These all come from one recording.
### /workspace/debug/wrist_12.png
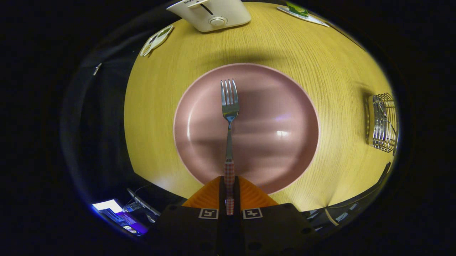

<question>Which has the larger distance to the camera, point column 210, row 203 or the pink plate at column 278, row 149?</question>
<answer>pink plate at column 278, row 149</answer>
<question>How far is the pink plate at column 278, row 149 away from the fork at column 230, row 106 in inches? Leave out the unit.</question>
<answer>3.7</answer>
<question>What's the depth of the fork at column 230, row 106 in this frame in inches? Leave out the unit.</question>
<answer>6.0</answer>
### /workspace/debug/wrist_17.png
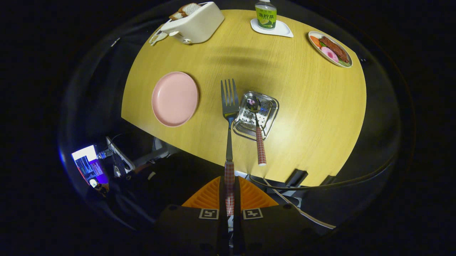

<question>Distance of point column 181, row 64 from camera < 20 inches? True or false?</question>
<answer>true</answer>
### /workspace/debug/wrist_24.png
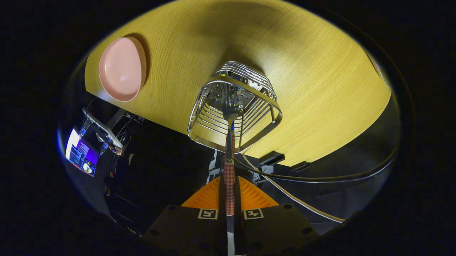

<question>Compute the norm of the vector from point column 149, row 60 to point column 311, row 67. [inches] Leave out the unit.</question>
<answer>10.9</answer>
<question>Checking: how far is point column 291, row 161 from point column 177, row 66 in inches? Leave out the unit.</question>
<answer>17.3</answer>
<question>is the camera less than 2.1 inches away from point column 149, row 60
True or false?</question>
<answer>false</answer>
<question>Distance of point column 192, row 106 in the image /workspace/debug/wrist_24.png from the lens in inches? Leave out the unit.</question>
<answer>8.9</answer>
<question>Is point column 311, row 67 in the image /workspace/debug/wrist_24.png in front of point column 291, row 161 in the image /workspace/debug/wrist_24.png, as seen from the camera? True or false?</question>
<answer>true</answer>
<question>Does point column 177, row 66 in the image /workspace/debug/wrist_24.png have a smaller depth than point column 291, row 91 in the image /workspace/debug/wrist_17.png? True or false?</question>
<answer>true</answer>
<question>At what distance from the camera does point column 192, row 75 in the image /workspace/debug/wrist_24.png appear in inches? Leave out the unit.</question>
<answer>6.6</answer>
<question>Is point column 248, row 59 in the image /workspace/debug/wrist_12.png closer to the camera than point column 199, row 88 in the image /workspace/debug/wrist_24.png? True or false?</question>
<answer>true</answer>
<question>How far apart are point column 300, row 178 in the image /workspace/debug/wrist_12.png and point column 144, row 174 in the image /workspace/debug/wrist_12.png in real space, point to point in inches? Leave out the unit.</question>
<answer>17.9</answer>
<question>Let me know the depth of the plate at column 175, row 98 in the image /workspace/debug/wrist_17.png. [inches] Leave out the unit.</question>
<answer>14.0</answer>
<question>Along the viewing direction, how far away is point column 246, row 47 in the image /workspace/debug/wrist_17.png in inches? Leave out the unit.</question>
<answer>10.4</answer>
